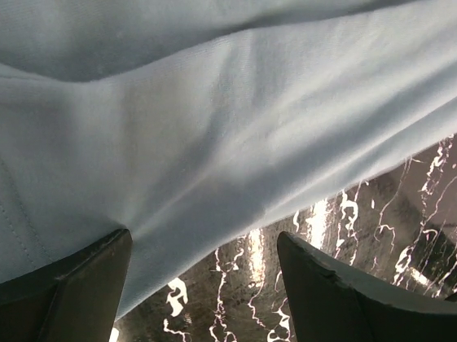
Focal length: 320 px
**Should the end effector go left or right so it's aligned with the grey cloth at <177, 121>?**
With respect to the fingers, the grey cloth at <177, 121> is located on the left.

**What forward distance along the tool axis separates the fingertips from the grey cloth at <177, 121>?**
Moving straight along its axis, the tool tip reaches the level of the grey cloth at <177, 121> after 30 mm.

